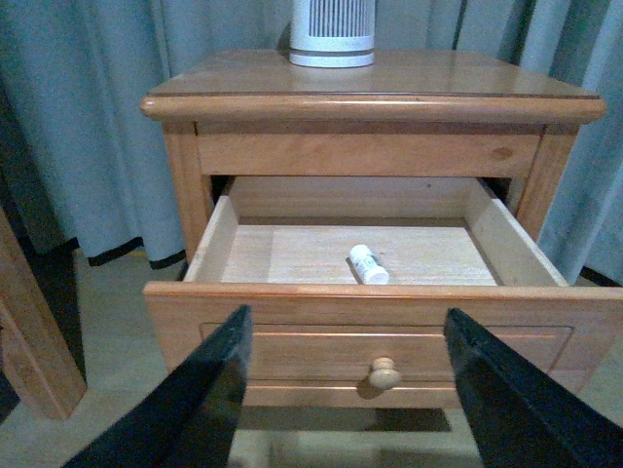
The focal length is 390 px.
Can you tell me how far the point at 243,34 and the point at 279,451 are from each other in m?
0.71

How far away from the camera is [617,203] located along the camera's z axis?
808 millimetres

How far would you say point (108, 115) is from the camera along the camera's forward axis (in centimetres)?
78.8

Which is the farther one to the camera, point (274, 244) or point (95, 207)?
point (95, 207)

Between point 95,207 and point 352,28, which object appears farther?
point 95,207

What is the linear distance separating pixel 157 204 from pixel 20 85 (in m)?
0.32

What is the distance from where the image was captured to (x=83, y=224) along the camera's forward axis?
854 mm

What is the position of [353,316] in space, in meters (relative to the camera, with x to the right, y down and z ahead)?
(0.033, 0.059, 0.298)

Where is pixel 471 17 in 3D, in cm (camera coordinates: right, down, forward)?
(28.3, -39.2, 67.8)

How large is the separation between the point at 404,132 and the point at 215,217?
0.23 meters

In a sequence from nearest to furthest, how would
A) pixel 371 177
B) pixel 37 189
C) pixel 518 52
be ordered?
pixel 371 177
pixel 518 52
pixel 37 189

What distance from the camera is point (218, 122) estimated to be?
42.3cm

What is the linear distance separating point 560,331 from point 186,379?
315mm

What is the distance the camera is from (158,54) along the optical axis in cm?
72.9

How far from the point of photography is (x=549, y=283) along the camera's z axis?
0.33 metres

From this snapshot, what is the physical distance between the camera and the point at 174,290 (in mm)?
293

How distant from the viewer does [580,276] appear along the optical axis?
880mm
